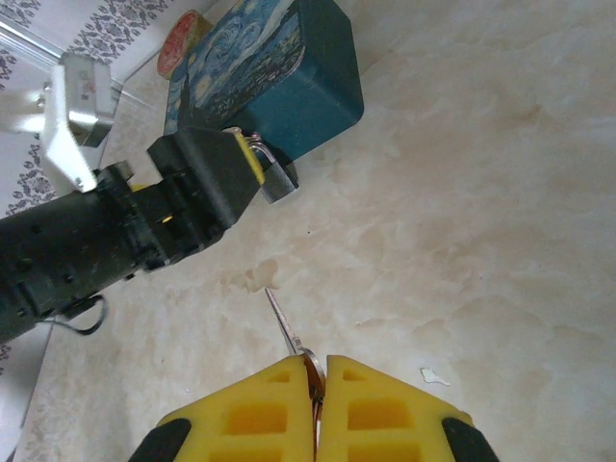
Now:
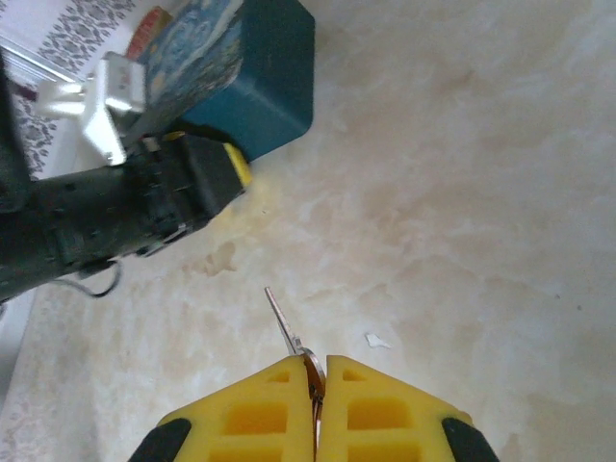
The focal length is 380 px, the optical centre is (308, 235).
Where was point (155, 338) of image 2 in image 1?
[192, 348]
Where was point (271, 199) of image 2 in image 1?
[317, 220]
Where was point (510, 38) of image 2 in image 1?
[582, 76]
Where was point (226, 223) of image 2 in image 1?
[267, 239]
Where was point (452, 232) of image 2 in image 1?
[516, 274]
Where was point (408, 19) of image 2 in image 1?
[467, 46]
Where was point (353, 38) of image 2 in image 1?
[406, 59]
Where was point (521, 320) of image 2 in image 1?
[592, 373]
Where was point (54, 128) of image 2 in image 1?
hidden
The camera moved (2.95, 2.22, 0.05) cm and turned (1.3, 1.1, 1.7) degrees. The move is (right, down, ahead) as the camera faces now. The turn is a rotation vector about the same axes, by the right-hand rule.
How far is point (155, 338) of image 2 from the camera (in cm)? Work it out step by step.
Match in image 1: (192, 348)
Lens distortion: small
With the camera's turn undone = (192, 348) rotated by (-1.3, -1.1, -1.7) degrees = (187, 362)
Shift in x = 187 − 155 = 32 px
Pixels from centre = 187 − 308 = -121 px
Depth = (focal length × move right − pixels from centre × move ahead) ÷ shift = (380 × 2.95 − (-121) × 0.05) ÷ 32 = (1121 − (-6.05)) ÷ 32 = 1127.05 ÷ 32 = 35.2 cm
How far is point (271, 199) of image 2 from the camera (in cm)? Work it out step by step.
Match in image 1: (317, 220)
Lens distortion: small
With the camera's turn undone = (317, 220) rotated by (-1.3, -1.1, -1.7) degrees = (309, 228)
Shift in x = 309 − 271 = 38 px
Pixels from centre = 309 − 308 = 1 px
Depth = (focal length × move right − pixels from centre × move ahead) ÷ shift = (380 × 2.95 − 1 × 0.05) ÷ 38 = (1121 − 0.05) ÷ 38 = 1120.95 ÷ 38 = 29.5 cm
